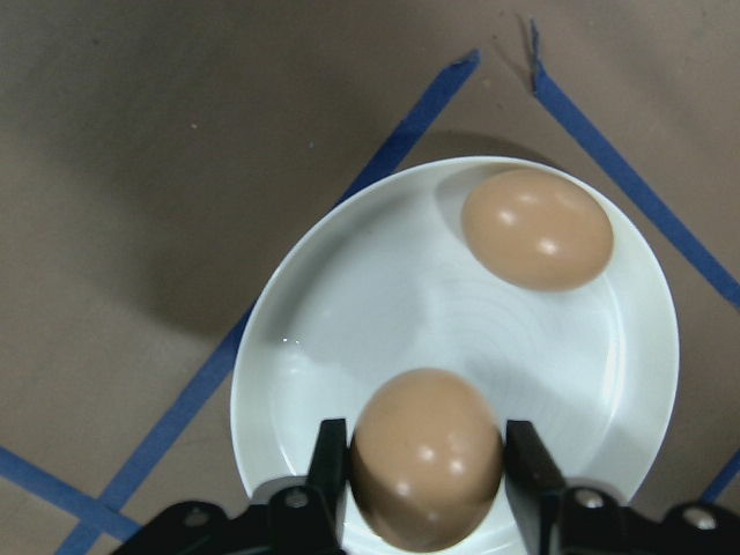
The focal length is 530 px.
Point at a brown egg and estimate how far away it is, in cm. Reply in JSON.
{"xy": [428, 457], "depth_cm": 12.4}
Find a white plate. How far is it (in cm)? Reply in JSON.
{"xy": [347, 324], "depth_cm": 20.6}
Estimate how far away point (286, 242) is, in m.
0.201
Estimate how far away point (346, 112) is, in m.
0.197
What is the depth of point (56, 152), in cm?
18.0
